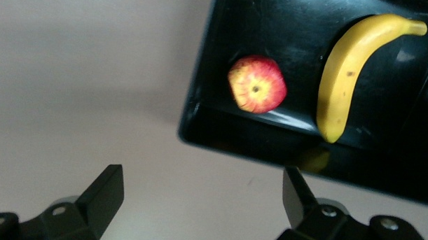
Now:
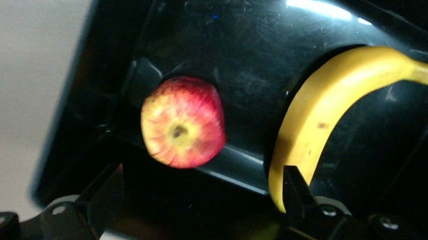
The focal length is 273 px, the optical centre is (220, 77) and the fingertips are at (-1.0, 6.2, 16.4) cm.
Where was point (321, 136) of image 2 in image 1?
[351, 82]
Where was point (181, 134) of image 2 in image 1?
[258, 90]
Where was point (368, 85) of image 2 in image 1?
[378, 41]
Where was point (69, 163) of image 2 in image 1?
[189, 118]
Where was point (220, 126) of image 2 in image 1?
[283, 81]
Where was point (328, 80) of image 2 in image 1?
[349, 43]
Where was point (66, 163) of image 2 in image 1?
[188, 118]
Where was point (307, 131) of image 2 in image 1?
[340, 78]
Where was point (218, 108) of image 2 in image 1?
[279, 71]
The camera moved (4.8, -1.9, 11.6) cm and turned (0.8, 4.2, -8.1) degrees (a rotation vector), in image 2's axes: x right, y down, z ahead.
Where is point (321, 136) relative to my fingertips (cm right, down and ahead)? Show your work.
In image 1: (351, 82)
Lens distortion: small
With the camera's turn undone = (351, 82) rotated by (-0.8, -4.2, 8.1) degrees = (325, 102)
Disparity in y = 102 − 136 = -34 px
Pixels from centre = 102 − 77 = 25 px
Depth = (focal length × move down − pixels from centre × move ahead) ÷ disparity = (273 × (-1.9) − 25 × 11.6) ÷ (-34) = (-518.7 − 290) ÷ (-34) = -808.7 ÷ (-34) = 23.8 cm
Right of the camera = (x − centre x) × depth ÷ focal length = (321 − 220) × 23.8 ÷ 273 = 8.8 cm
Down from the camera = (y − centre y) × depth ÷ focal length = (136 − 77) × 23.8 ÷ 273 = 5.1 cm
From the fingertips = (right, down, depth) − fingertips = (8.8, 5.1, 23.8) − (-1.0, 6.2, 16.4) = (9.8, -1.1, 7.4) cm
If I closed now, would that point be between the fingertips? no
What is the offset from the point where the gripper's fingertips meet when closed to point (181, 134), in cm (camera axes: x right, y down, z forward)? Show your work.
In image 1: (258, 90)
Lens distortion: small
With the camera's turn undone = (258, 90) rotated by (-0.8, -4.2, 8.1) degrees = (235, 97)
Disparity in x = 235 − 181 = 54 px
Pixels from centre = 235 − 220 = 15 px
Depth = (focal length × move right − pixels from centre × move ahead) ÷ disparity = (273 × 4.8 − 15 × 11.6) ÷ 54 = (1310.4 − 174) ÷ 54 = 1136.4 ÷ 54 = 21.0 cm
Right of the camera = (x − centre x) × depth ÷ focal length = (181 − 220) × 21.0 ÷ 273 = -3.0 cm
Down from the camera = (y − centre y) × depth ÷ focal length = (134 − 77) × 21.0 ÷ 273 = 4.4 cm
From the fingertips = (right, down, depth) − fingertips = (-3.0, 4.4, 21.0) − (-1.0, 6.2, 16.4) = (-2.0, -1.8, 4.6) cm
If I closed now, would that point be between the fingertips? no
